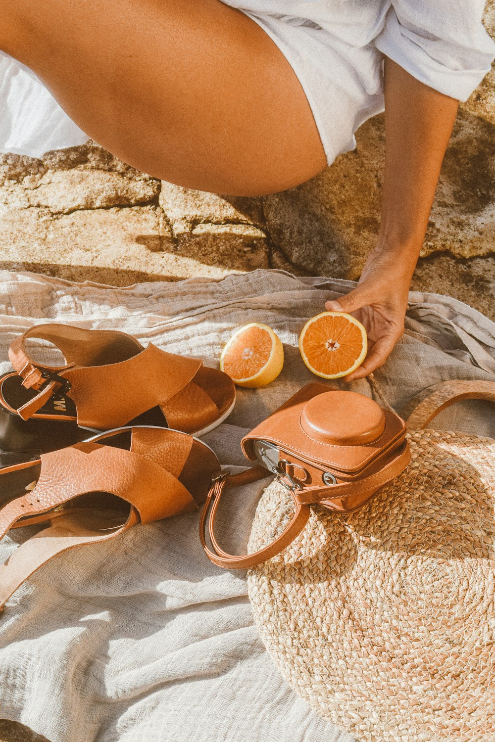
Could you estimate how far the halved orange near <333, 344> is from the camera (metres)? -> Around 0.658 metres.
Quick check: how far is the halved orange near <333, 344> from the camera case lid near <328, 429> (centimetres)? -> Best guess: 18.0 centimetres.
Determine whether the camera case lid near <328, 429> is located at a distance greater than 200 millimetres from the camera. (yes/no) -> yes
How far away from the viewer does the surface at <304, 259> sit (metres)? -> Looks like 0.854 metres.
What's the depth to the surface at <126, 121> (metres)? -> I'd say 0.601 metres.
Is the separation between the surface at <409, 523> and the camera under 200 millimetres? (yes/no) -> no
